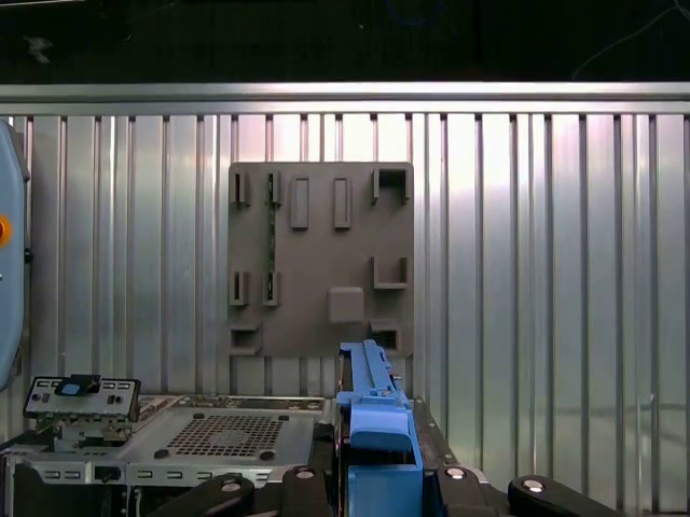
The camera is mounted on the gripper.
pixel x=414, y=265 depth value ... 0.48 metres
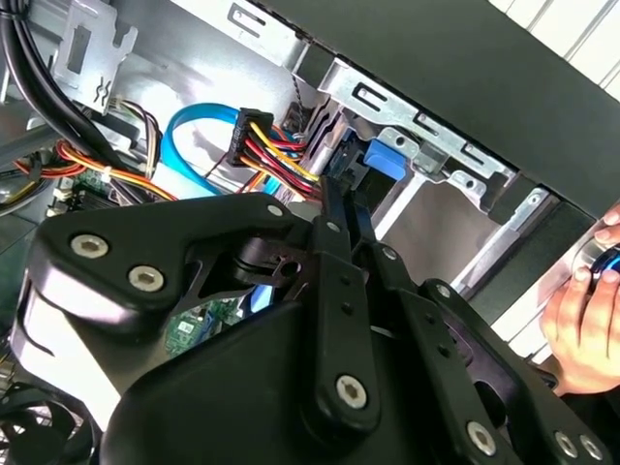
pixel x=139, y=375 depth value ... 0.07 metres
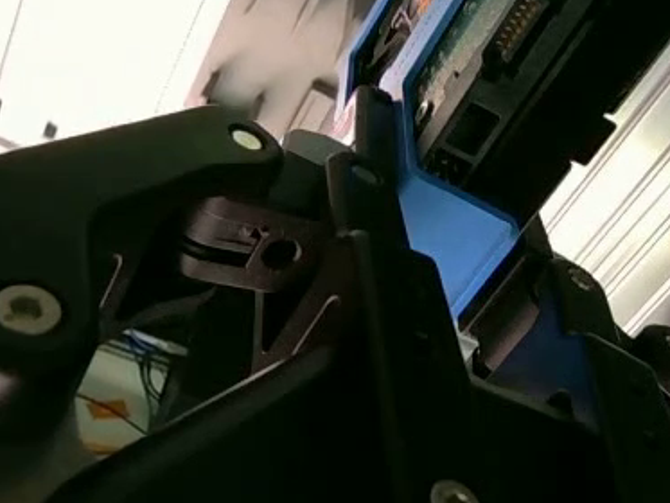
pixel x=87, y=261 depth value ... 0.08 metres
